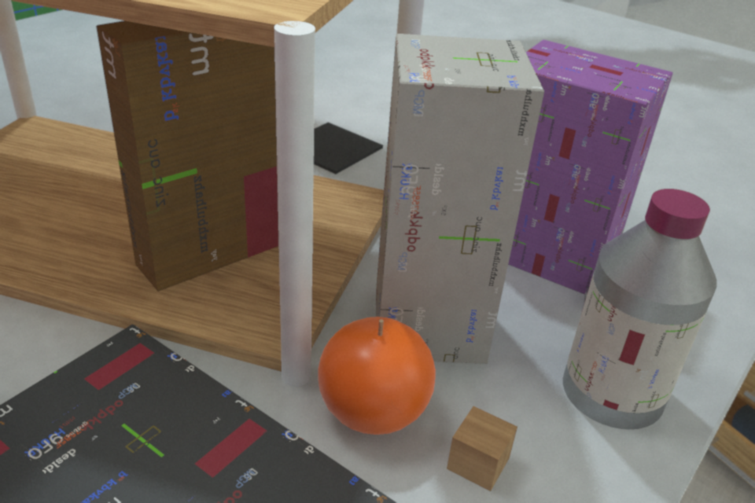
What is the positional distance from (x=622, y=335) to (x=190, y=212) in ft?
0.931

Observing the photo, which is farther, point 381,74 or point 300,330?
point 381,74

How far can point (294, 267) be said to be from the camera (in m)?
0.401

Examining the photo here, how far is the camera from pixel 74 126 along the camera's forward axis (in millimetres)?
695

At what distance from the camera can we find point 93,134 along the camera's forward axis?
2.246 feet

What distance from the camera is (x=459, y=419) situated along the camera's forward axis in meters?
0.442

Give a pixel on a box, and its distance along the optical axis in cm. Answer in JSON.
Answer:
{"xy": [583, 159], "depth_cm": 49.7}

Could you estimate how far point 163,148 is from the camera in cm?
45.1

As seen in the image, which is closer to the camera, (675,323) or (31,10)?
(675,323)

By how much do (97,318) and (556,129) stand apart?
0.337 m

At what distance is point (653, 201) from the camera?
386 mm

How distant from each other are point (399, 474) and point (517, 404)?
0.094 m

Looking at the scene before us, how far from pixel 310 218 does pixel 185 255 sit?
15.2 centimetres

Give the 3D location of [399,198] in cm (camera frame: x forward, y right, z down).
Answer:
(40.6, 1.2, -3.0)

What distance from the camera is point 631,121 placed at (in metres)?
0.467

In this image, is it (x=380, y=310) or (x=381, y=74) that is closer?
(x=380, y=310)

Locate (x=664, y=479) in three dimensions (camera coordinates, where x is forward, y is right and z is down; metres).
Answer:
(0.416, 0.164, 0.130)

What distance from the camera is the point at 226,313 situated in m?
0.491
